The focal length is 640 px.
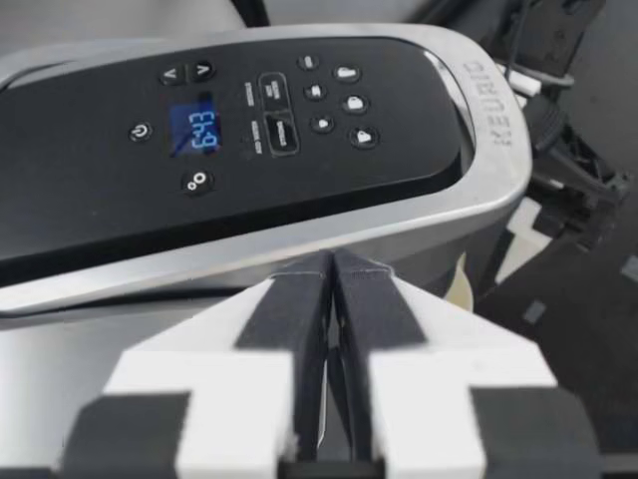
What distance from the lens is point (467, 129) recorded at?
23.0 centimetres

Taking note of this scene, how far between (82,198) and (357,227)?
0.093 m

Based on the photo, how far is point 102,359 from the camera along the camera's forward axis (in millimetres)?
195

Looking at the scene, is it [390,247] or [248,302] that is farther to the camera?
[390,247]

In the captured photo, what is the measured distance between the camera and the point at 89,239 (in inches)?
8.09

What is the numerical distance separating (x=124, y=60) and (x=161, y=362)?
206 mm

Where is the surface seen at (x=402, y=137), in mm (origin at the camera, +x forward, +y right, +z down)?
(220, 22, -34)

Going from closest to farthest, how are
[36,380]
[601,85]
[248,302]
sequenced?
1. [248,302]
2. [36,380]
3. [601,85]

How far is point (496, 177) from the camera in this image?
221mm

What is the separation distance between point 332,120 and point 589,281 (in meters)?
0.340

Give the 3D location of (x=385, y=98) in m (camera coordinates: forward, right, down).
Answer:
(0.228, 0.017, -0.049)

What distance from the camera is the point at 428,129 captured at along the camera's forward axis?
0.223 meters

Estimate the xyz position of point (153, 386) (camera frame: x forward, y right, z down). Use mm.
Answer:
(63, -18, 15)

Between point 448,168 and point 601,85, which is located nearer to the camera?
point 448,168

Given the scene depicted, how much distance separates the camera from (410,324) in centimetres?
7.9

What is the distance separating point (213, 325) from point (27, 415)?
5.55 inches

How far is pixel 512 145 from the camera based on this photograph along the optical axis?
22.9 centimetres

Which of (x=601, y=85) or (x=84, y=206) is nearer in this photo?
(x=84, y=206)

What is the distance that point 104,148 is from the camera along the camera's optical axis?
223 mm

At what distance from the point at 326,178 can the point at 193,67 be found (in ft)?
0.234

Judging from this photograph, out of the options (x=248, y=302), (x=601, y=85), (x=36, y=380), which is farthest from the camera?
(x=601, y=85)

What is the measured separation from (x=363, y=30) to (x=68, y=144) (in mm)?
119

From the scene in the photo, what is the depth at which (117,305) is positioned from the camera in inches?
8.23
